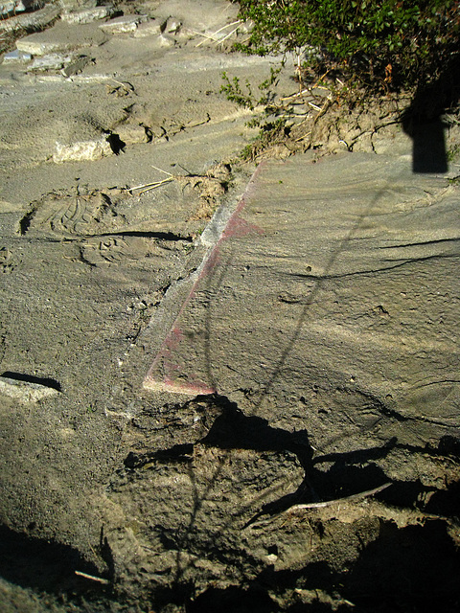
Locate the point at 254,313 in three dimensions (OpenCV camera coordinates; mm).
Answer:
(149, 44, 2602)

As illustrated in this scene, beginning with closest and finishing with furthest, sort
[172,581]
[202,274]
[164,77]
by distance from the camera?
[172,581] < [202,274] < [164,77]

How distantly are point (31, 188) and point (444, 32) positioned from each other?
167 inches

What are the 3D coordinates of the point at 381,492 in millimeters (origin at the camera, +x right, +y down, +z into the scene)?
(619, 759, 1733)

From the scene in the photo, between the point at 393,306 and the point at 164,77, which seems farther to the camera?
the point at 164,77

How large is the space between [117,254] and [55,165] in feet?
7.49

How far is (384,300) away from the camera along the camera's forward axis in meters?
2.41

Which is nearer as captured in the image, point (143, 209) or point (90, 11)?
point (143, 209)

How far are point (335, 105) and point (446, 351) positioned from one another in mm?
3025

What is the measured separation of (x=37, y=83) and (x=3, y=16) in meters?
3.97

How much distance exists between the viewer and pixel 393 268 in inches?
103

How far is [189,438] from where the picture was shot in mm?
2039

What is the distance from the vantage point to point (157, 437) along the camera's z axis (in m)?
2.10

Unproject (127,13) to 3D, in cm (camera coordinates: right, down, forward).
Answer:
(-203, -582, 847)

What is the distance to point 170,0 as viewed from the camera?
8.45 metres

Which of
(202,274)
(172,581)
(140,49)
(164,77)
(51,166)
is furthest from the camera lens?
(140,49)

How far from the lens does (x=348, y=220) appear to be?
124 inches

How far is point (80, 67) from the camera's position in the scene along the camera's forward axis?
709cm

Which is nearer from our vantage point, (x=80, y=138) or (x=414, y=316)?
(x=414, y=316)

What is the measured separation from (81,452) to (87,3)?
992 centimetres

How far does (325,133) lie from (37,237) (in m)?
2.90

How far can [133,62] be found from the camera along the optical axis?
701 cm

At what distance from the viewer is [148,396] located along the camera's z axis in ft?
7.75
